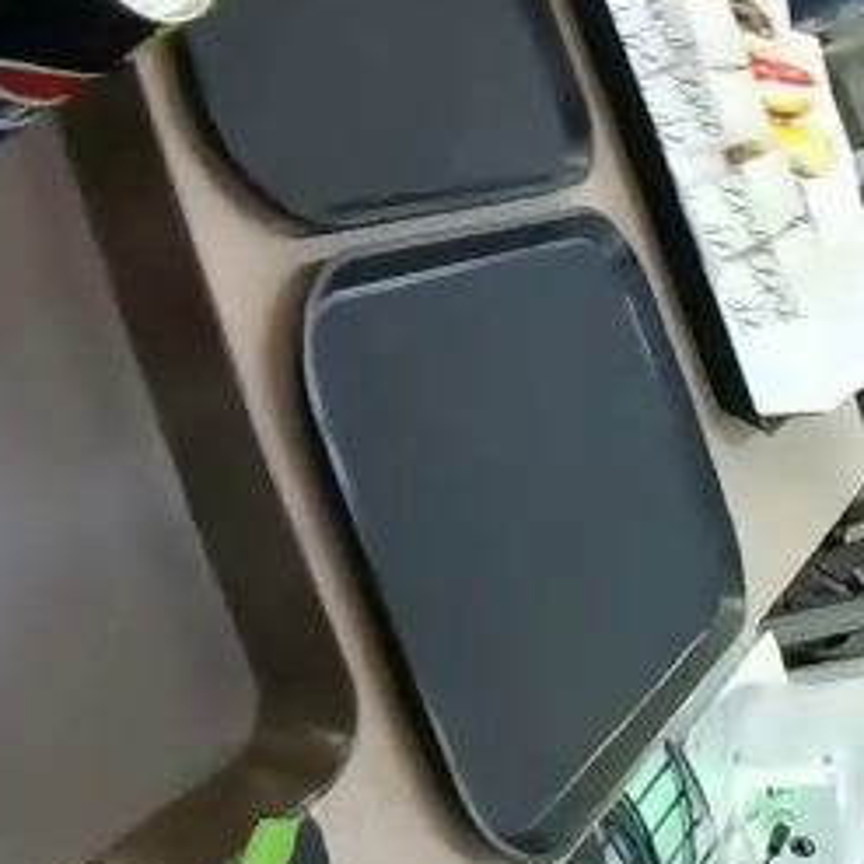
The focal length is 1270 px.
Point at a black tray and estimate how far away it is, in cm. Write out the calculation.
Pixel: (494, 390)
Edges: (445, 239), (623, 773)
Apparent span = √((623 - 445)² + (773 - 239)²) = 563 px
Actual span ≈ 26.7 cm
Distance = focal length × actual span / apparent span = 1270 × 26.7 / 563 = 60.2 cm
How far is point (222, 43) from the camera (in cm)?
47.4
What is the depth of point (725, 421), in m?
0.84
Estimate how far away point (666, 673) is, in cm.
66.4
